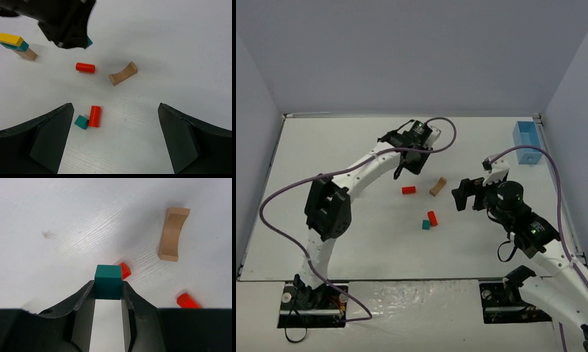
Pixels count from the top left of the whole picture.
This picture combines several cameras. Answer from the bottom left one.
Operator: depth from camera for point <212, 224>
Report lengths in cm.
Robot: Roughly 22.0cm from the viewpoint.
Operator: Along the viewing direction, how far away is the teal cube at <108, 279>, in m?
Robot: 0.132m.
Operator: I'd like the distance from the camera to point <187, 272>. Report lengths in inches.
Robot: Looks like 9.6in.
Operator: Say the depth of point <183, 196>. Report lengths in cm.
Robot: About 21.1cm.
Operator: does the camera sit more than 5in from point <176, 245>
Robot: Yep
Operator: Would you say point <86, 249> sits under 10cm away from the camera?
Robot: Nope
